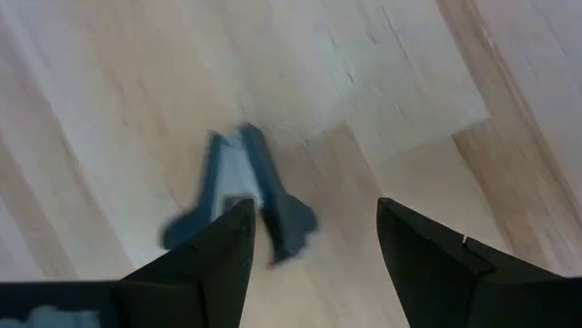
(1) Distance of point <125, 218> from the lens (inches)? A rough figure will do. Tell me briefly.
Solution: The range from the camera to point <125, 218> is 6 inches.
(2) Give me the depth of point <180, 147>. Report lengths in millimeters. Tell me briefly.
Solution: Relative to the camera, point <180, 147> sits at a depth of 146 millimeters.
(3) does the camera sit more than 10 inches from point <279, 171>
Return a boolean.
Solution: False
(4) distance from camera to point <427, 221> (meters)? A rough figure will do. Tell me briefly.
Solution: Seen from the camera, point <427, 221> lies at a depth of 0.09 meters.
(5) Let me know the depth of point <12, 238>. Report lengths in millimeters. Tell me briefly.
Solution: The camera is separated from point <12, 238> by 196 millimeters.
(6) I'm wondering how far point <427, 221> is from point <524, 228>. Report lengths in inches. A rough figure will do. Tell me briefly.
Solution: As the crow flies, point <524, 228> to point <427, 221> is 2 inches.
